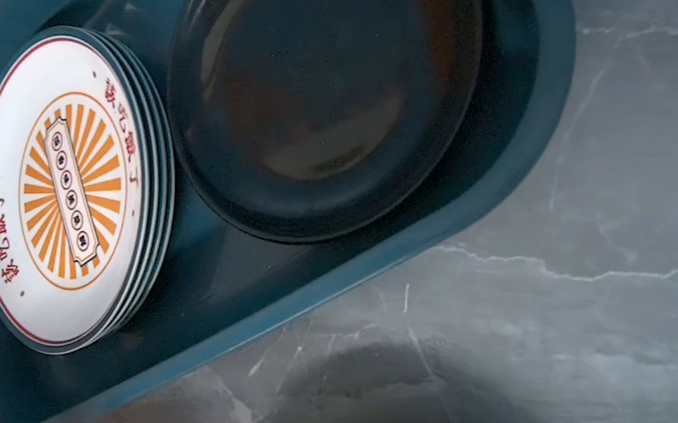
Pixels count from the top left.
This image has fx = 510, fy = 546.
Operator: need distance the glossy black round plate at pixel 324,61 to the surface at 397,111
(Unit: cm)
Robot: Approximately 4.1 centimeters.
Operator: How far is the surface at 615,132 away from the surface at 407,144 (cm)?
Robot: It's about 6.9 centimeters.
Operator: Need depth of the glossy black round plate at pixel 324,61 from the camera. (Unit: cm)
Robot: About 23.3 centimeters.
